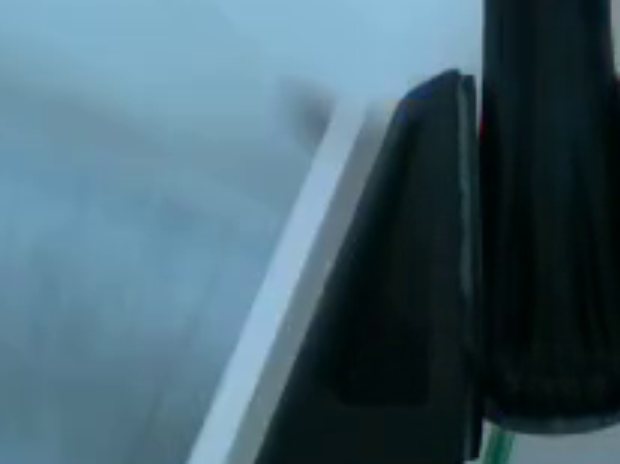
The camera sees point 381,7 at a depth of 30.3 cm.
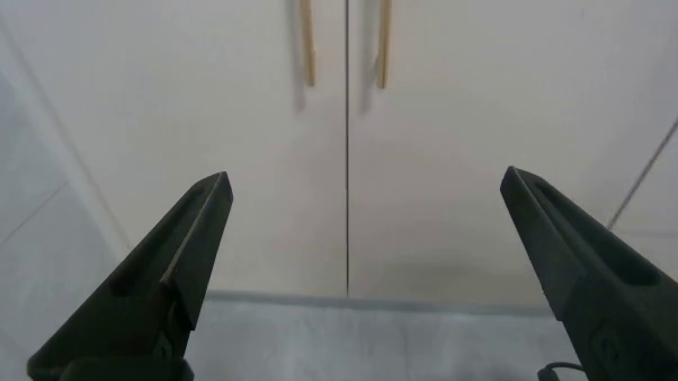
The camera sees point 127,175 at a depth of 56.0 cm.
